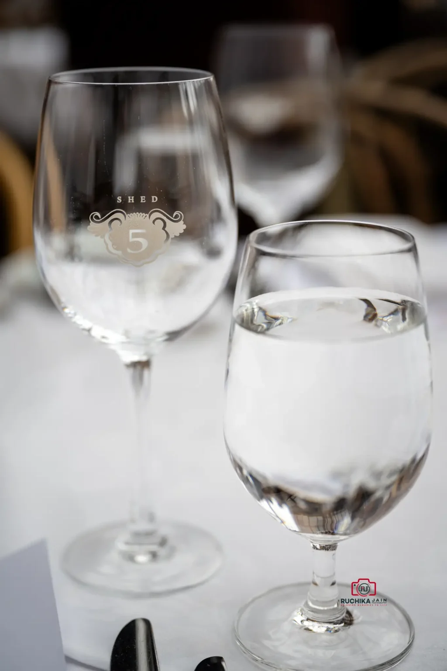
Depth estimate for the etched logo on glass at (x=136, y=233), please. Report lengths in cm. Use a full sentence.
Along the camera's viewing axis, the etched logo on glass at (x=136, y=233) is 52.7 centimetres out.
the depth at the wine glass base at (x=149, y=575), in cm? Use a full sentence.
Measured from the camera, the wine glass base at (x=149, y=575) is 55.4 centimetres away.
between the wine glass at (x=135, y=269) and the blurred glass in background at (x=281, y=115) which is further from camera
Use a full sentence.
Looking at the wine glass at (x=135, y=269) and the blurred glass in background at (x=281, y=115), the one further back is the blurred glass in background.
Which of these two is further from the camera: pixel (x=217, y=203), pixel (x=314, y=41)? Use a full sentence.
Between pixel (x=314, y=41) and pixel (x=217, y=203), the one that lies farther from the camera is pixel (x=314, y=41).
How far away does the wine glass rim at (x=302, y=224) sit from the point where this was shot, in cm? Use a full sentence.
The distance between the lens and the wine glass rim at (x=302, y=224) is 50.7 centimetres.
